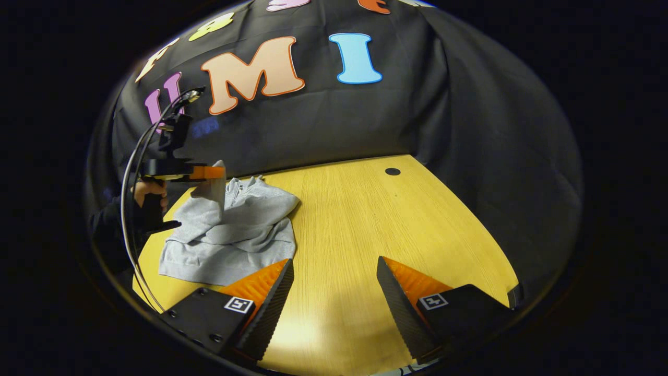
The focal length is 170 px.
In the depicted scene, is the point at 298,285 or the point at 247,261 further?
the point at 247,261

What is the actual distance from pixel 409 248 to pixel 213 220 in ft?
1.675

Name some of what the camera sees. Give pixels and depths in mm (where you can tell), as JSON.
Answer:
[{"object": "yellow wooden table", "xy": [365, 219], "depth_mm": 399}, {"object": "booth wall", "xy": [469, 115]}]

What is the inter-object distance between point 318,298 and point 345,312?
55mm

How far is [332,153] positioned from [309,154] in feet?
0.305

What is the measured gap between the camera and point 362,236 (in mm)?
353

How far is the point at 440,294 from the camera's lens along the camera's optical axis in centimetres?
6.5

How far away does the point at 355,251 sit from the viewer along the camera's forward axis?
12.68 inches

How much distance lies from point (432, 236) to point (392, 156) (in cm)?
47.7

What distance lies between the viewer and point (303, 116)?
55.3 centimetres

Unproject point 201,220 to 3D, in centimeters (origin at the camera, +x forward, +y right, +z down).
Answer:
(37.4, -39.4, 9.5)

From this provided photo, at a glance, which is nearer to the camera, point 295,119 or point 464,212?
point 464,212

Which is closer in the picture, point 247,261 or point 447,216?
point 247,261

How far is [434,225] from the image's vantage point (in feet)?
1.141

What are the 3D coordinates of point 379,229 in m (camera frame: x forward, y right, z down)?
(0.365, 0.102, 0.097)

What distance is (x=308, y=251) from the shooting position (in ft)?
1.099

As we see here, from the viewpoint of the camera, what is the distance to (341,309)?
0.216 metres

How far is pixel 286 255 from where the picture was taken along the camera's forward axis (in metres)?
0.321
